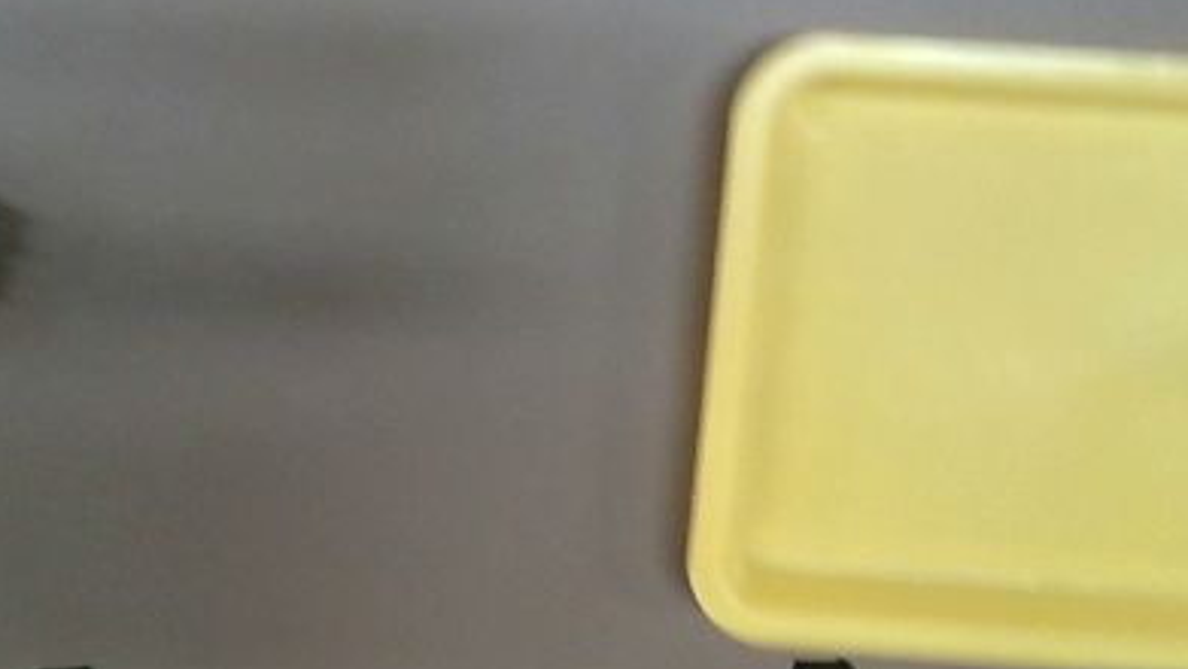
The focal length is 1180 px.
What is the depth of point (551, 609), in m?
0.55
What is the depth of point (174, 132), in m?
0.50
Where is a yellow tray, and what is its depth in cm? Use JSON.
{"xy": [1104, 345], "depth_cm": 50.3}
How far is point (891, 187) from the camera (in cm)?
49.2
